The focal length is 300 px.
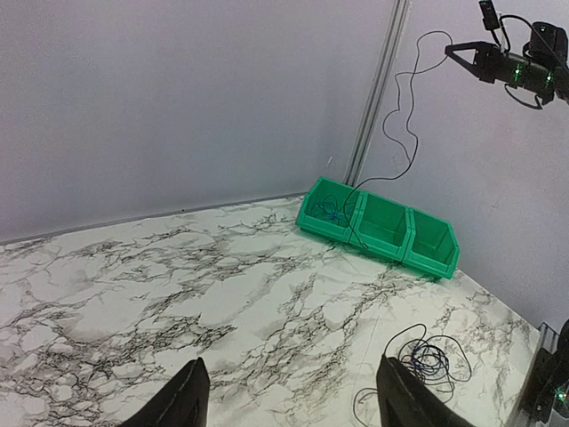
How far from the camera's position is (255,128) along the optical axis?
2.197 ft

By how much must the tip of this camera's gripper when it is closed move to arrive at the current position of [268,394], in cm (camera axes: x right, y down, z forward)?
(-2.7, 16.2, 23.3)

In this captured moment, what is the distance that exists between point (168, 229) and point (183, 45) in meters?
0.359

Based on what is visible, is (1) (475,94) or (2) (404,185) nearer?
(1) (475,94)

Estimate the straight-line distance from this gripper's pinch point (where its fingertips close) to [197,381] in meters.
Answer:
0.032

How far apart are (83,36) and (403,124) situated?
803 mm

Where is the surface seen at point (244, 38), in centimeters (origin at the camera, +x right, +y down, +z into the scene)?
(-9.3, -36.6, 52.9)

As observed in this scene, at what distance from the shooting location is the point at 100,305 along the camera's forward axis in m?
0.371

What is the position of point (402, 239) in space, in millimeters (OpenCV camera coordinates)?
(240, 43, 612)

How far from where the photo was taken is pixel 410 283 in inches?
22.78

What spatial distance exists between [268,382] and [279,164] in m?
0.553

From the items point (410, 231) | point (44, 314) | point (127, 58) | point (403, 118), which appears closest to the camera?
point (44, 314)

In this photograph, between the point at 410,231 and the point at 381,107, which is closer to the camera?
the point at 410,231

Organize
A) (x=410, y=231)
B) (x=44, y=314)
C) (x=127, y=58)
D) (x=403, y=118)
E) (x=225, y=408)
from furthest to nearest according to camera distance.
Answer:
1. (x=403, y=118)
2. (x=410, y=231)
3. (x=127, y=58)
4. (x=44, y=314)
5. (x=225, y=408)

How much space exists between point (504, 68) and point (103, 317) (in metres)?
0.736

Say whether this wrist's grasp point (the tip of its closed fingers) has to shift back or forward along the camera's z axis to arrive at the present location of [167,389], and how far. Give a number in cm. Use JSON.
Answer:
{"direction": "back", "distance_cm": 2.2}

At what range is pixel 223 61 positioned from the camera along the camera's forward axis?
21.03 inches

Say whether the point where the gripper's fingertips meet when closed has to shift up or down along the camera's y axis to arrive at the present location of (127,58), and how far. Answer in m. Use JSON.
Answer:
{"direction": "up", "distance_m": 0.335}

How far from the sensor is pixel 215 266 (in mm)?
511

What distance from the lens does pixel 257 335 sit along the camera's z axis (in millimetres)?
401

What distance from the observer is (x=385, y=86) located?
32.00 inches

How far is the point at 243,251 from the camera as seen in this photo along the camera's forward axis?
0.562 meters

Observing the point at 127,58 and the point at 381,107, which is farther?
the point at 381,107

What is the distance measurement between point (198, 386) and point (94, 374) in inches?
12.52

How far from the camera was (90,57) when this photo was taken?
0.379 metres

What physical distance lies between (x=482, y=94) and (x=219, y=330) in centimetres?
76.4

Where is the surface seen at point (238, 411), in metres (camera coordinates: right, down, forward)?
(-0.060, 0.223, 0.297)
